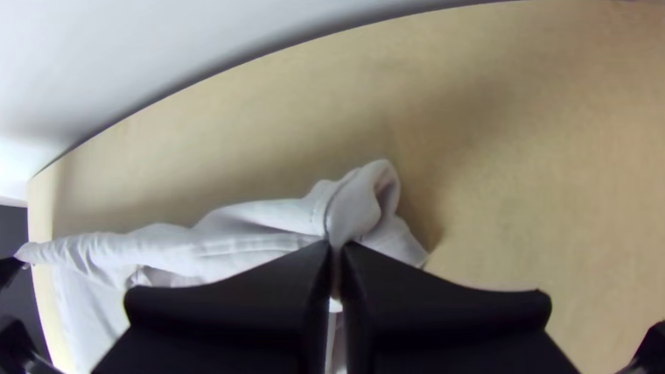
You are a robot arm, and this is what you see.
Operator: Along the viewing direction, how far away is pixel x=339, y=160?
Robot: ~189 mm
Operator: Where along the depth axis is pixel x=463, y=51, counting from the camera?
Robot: ~166 mm
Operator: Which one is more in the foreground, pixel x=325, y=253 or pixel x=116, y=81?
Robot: pixel x=325, y=253
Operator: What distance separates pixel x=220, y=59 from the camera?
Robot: ~260 mm
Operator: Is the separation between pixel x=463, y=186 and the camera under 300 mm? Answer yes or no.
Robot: yes
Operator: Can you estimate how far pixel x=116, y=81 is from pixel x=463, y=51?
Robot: ~329 mm
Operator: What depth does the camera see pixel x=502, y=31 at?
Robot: ~156 mm
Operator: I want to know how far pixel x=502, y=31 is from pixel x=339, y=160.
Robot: ~142 mm
